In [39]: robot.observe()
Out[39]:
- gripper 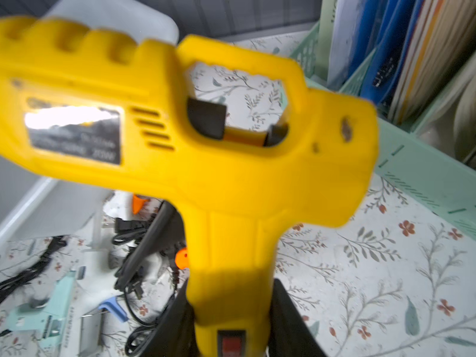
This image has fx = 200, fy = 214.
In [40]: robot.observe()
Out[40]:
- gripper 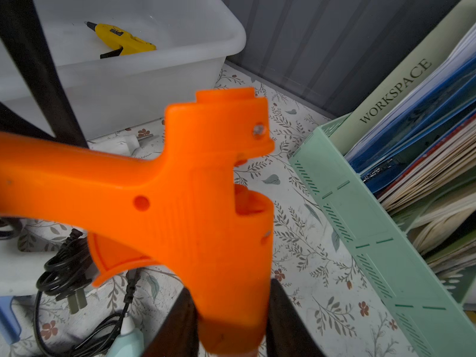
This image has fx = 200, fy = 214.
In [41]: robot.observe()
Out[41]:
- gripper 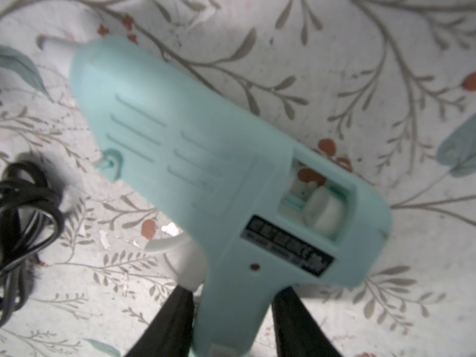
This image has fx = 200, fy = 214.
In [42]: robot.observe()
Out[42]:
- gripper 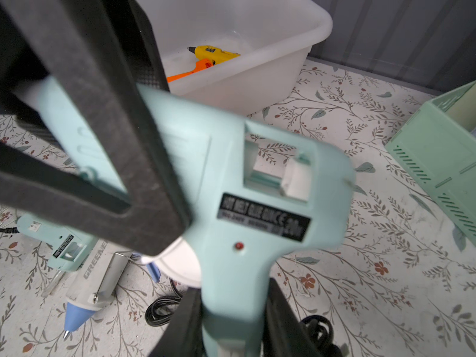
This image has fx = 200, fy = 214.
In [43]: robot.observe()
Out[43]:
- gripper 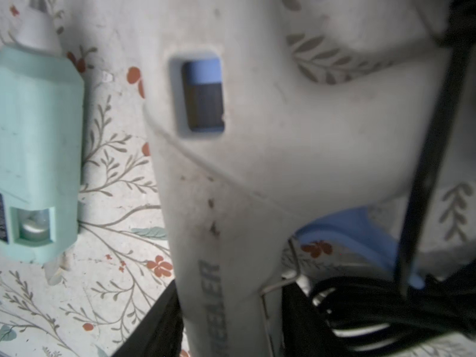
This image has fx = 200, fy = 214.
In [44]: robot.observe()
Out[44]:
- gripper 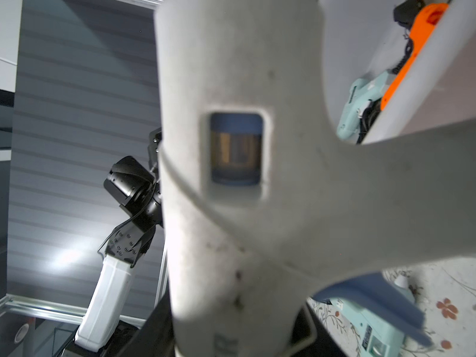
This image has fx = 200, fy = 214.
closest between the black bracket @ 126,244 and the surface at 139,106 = black bracket @ 126,244
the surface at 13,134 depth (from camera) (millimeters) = 590
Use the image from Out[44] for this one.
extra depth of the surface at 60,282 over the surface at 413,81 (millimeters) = 510
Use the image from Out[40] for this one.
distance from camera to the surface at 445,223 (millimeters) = 238
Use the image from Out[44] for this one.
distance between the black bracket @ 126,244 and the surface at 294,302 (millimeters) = 385
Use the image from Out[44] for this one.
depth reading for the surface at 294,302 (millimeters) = 59
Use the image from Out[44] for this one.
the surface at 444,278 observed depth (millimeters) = 194
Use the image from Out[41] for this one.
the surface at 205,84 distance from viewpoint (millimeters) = 70
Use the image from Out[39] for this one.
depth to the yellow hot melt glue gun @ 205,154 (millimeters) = 53
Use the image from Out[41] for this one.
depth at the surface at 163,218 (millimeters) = 92
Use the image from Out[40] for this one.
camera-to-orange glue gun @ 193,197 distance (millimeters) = 62
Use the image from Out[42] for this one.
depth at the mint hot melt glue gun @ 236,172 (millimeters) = 60
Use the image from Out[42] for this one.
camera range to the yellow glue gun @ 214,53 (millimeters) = 423
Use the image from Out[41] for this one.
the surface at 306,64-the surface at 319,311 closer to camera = surface at 306,64
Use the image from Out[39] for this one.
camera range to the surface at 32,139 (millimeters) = 50
